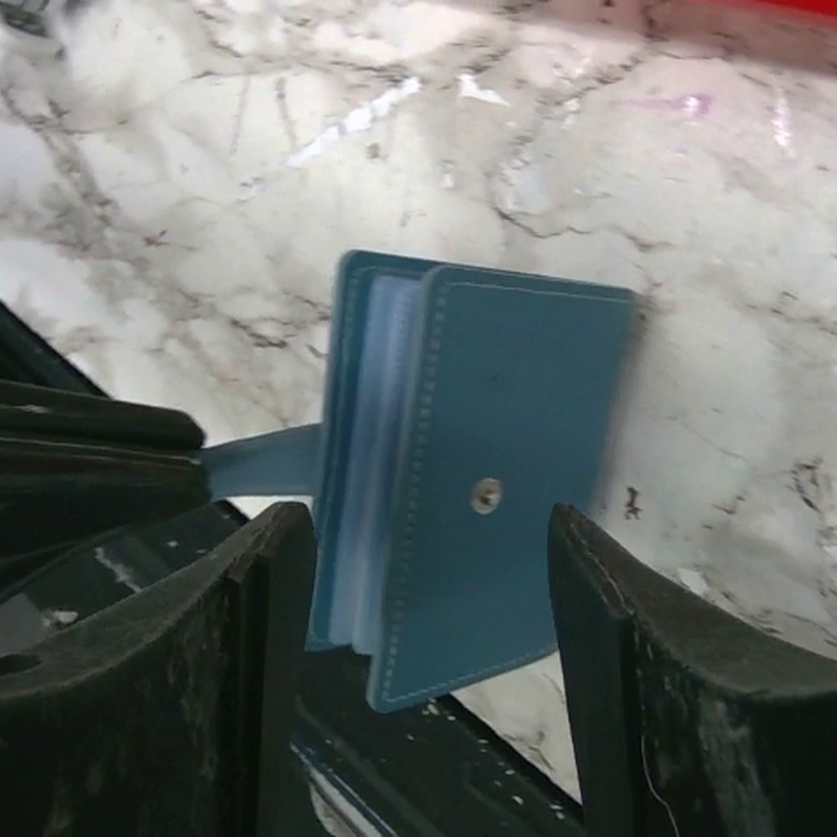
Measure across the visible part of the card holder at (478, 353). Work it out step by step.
Actual size ≈ 10.2 cm
Edge pixels: (429, 696), (489, 271)
Apparent size = √((489 - 429)² + (696 - 271)²) = 429 px
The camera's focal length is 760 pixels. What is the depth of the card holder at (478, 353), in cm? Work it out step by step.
Depth = focal length · actual size / apparent size = 760 · 10.2 / 429 = 18.1 cm
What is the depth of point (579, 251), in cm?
21.2
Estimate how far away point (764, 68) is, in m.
0.18
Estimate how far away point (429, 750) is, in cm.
26.3
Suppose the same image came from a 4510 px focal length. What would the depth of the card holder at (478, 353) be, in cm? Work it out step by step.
Depth = focal length · actual size / apparent size = 4510 · 10.2 / 429 = 107.2 cm
